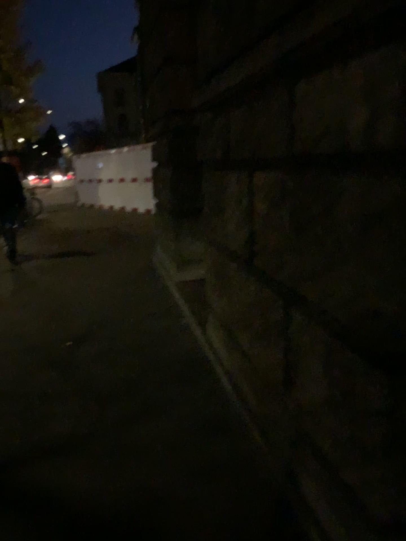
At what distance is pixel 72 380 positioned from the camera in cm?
300

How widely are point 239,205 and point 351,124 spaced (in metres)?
1.16

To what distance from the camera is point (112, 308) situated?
14.8 feet

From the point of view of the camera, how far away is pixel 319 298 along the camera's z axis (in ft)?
5.12

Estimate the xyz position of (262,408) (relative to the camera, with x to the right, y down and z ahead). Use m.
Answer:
(0.30, 0.72, 2.27)

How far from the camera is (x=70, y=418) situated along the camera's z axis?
99.9 inches

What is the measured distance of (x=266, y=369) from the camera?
7.18 ft

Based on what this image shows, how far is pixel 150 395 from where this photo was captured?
274 centimetres

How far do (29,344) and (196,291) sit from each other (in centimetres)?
155

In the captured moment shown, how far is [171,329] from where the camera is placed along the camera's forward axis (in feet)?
12.6

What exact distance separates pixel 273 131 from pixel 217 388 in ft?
5.26

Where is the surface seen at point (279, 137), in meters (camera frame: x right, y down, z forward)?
(0.31, -0.51, 1.82)

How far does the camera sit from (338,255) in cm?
139

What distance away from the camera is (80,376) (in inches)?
120

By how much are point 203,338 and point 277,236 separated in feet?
5.87

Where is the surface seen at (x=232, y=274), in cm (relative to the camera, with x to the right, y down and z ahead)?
(18, 6, 263)
